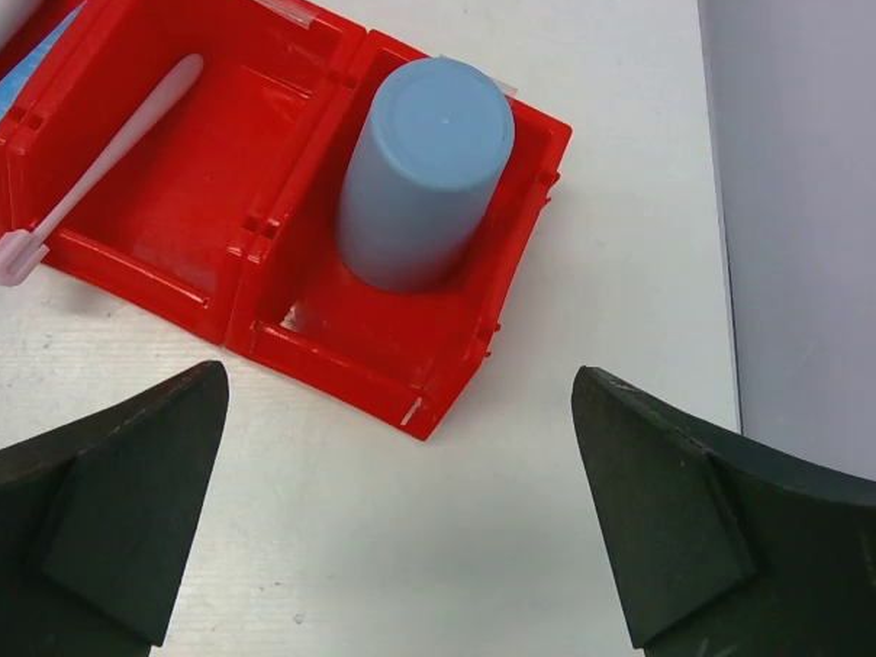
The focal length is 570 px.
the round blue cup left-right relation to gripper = Right
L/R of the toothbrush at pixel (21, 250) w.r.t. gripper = Left
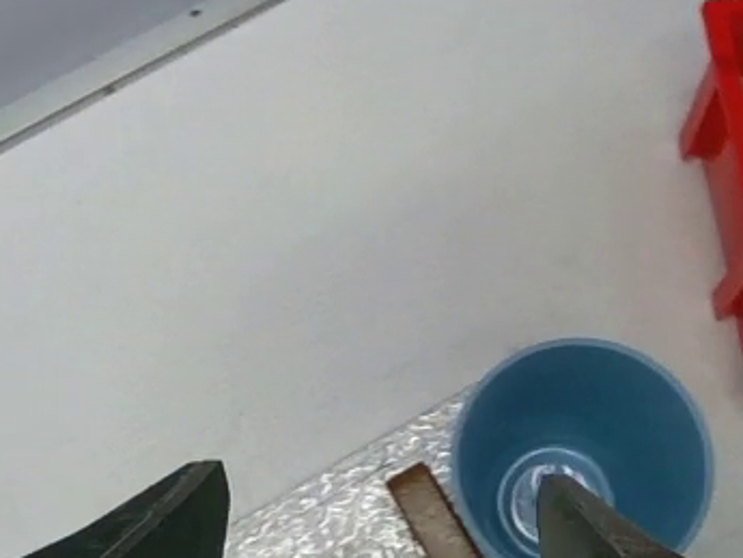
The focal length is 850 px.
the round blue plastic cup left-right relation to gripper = Right
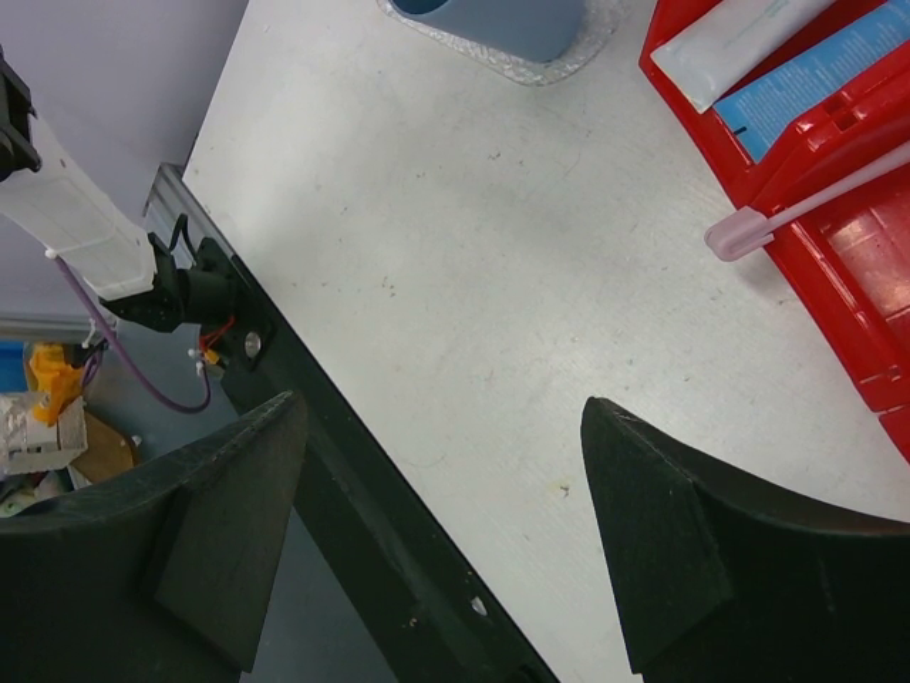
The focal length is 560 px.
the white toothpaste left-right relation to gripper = Right
